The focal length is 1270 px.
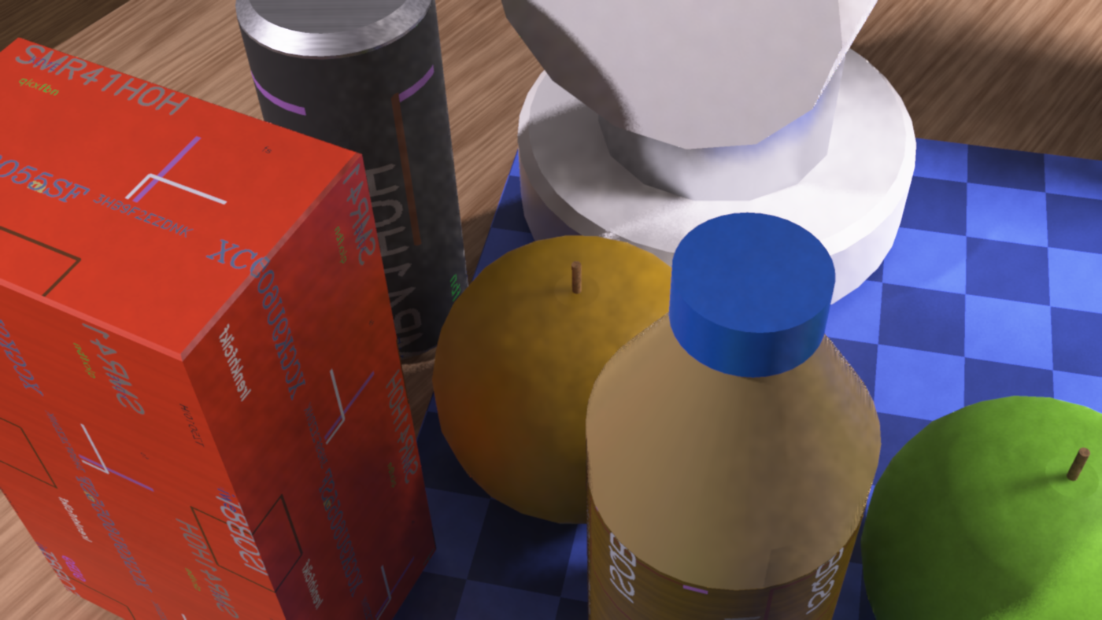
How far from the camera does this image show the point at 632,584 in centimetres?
28.0

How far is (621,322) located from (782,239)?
101mm

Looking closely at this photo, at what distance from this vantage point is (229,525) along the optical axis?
10.70 inches

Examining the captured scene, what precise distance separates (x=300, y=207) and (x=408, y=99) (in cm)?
10.6

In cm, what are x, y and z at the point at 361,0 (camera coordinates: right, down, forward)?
(-5.0, -8.1, 33.4)

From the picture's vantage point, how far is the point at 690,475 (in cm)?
24.9

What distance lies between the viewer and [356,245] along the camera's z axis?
0.269 m

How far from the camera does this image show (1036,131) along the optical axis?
492 mm

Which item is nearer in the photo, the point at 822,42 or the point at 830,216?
the point at 822,42

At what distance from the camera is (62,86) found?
0.897 ft

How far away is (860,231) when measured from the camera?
414 mm

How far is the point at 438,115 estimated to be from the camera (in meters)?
0.363

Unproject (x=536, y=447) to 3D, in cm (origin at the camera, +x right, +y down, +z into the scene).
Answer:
(-0.4, 3.6, 33.4)

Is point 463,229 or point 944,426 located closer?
point 944,426

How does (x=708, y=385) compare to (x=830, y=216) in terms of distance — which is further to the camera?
(x=830, y=216)

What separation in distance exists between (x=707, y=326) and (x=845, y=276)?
0.208 metres

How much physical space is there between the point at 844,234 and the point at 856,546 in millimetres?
101

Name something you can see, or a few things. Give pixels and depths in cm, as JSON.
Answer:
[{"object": "can", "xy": [381, 115], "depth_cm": 34.4}, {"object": "box", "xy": [197, 356], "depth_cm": 22.8}]
